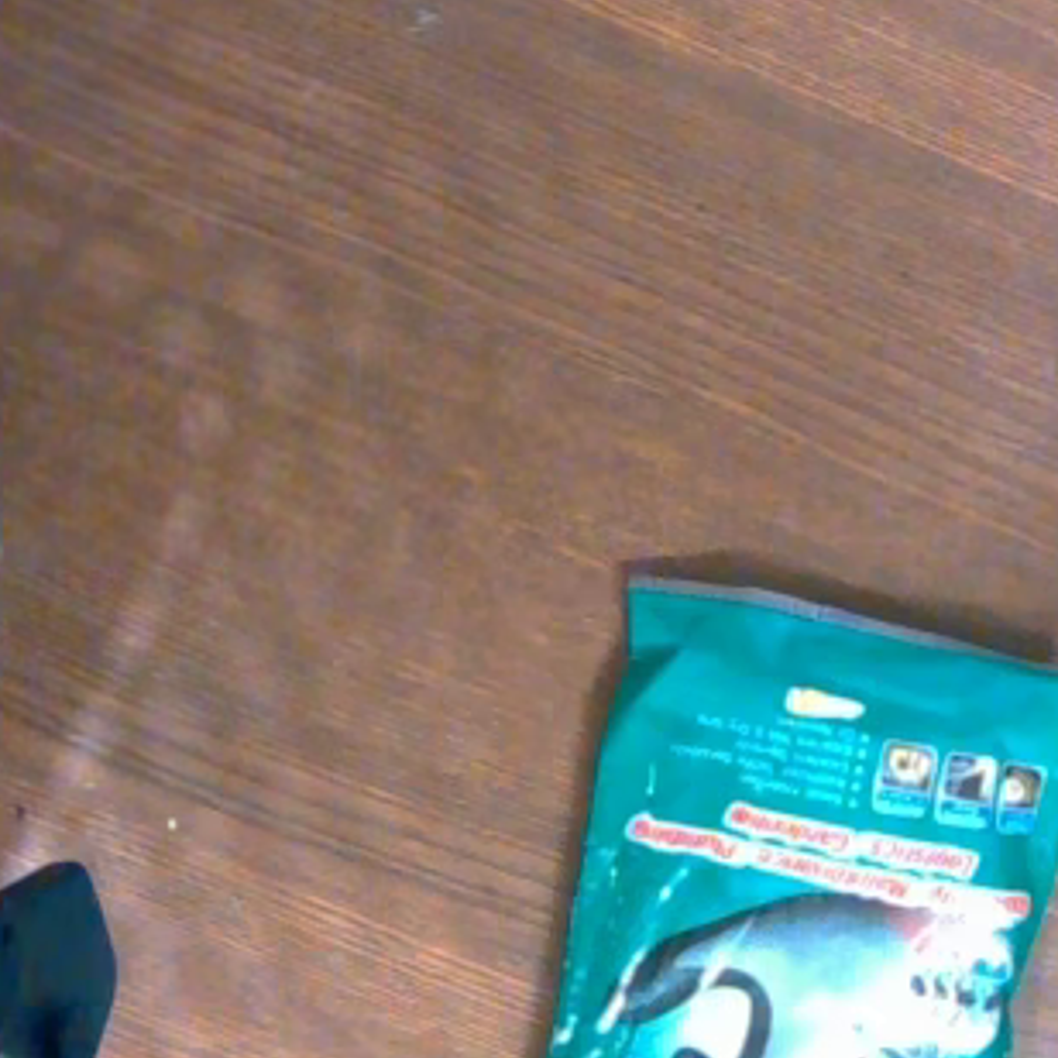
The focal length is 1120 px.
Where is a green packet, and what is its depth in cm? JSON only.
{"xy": [843, 753], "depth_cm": 31.2}
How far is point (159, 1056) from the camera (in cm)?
31.9
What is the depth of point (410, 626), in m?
0.33
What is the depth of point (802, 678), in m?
0.32
